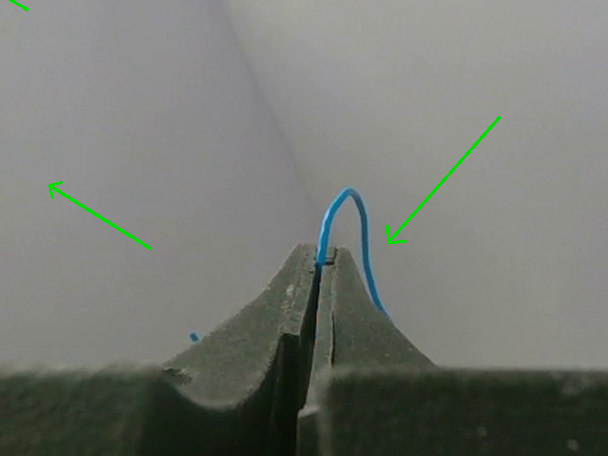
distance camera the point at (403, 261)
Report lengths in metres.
1.058
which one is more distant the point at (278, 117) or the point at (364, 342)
point at (278, 117)
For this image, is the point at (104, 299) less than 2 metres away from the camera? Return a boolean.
true
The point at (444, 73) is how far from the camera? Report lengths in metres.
0.815
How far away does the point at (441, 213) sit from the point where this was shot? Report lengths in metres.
0.945
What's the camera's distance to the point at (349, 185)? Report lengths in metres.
1.052
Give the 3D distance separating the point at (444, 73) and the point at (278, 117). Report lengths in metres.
0.347
